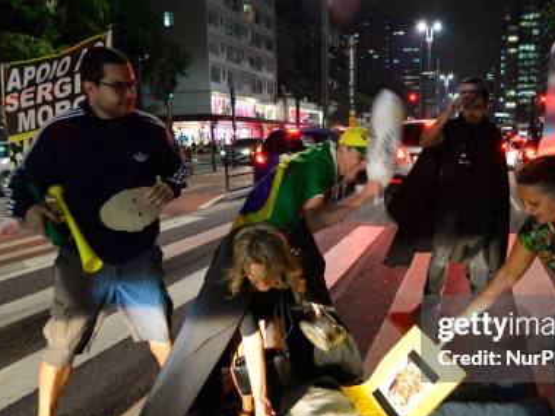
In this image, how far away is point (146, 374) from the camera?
3.95 meters

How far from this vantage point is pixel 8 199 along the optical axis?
294cm

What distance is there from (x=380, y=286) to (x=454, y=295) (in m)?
0.85

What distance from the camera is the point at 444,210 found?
4.19 metres

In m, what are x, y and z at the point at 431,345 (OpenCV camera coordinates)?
(0.78, 0.69, 2.54)

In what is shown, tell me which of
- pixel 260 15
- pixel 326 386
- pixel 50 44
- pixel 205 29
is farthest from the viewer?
pixel 260 15

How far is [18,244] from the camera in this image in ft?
31.3

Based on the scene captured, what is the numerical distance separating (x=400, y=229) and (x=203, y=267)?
352cm

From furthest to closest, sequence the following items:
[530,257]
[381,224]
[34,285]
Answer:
1. [381,224]
2. [34,285]
3. [530,257]

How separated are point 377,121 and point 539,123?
82.7ft

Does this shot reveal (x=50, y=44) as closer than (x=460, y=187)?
No

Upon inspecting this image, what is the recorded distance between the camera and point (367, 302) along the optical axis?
5.31m

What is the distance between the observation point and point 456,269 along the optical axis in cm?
683

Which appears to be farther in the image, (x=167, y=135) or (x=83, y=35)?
(x=83, y=35)

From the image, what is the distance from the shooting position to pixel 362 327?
4584 mm

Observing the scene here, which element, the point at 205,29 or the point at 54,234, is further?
the point at 205,29

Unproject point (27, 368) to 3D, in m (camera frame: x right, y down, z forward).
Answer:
(-1.90, 1.24, 4.19)

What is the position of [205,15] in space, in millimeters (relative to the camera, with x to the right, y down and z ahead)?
(-7783, -21356, 61073)

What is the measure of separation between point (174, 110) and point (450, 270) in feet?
190

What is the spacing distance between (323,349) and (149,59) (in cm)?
4315

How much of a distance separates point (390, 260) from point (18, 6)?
91.1 ft

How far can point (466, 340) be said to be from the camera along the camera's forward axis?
9.11 ft

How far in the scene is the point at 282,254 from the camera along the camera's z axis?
263cm
